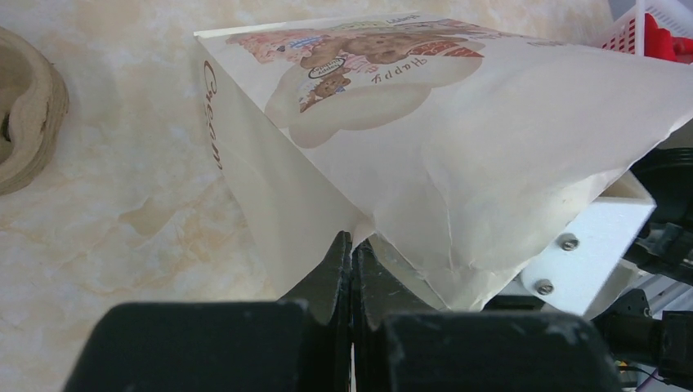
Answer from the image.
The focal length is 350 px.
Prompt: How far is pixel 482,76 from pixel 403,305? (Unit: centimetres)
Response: About 9.9 centimeters, straight-line.

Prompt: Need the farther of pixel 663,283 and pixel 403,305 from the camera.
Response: Pixel 663,283 is deeper.

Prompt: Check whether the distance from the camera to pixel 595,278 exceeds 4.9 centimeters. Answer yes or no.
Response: Yes

